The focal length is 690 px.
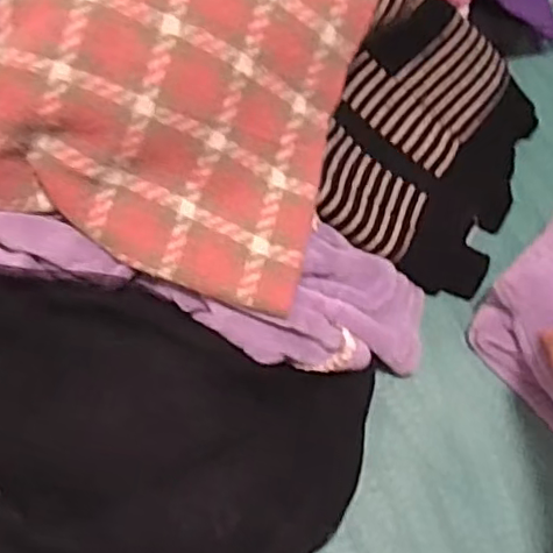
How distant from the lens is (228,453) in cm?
55.6

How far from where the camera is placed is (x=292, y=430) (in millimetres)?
579

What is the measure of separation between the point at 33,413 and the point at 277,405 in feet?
0.63

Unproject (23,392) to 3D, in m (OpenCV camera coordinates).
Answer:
(-0.201, 0.090, 0.548)

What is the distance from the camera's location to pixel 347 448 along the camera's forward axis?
0.59 m

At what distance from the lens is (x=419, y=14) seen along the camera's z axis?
27.01 inches

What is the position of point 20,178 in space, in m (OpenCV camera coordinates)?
(-0.214, -0.082, 0.555)

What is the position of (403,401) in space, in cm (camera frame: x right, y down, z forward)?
(10.9, 10.5, 63.4)

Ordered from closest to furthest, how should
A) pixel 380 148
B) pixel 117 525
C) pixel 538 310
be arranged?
pixel 117 525 < pixel 538 310 < pixel 380 148

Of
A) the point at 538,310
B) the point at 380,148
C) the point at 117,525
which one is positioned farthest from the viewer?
the point at 380,148

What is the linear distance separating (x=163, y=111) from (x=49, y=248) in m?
0.15

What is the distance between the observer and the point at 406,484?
598 mm

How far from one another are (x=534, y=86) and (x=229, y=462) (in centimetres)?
59.7

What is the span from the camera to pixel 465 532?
589 millimetres

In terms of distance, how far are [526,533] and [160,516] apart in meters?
0.29

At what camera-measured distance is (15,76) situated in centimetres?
51.5

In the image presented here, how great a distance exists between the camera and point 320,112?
614 millimetres

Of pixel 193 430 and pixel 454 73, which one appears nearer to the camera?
pixel 193 430

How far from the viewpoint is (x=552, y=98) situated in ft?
2.80

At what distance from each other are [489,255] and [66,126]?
1.447 ft

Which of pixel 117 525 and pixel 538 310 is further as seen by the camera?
pixel 538 310

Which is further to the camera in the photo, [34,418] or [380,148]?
[380,148]

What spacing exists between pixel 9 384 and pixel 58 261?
0.10 metres
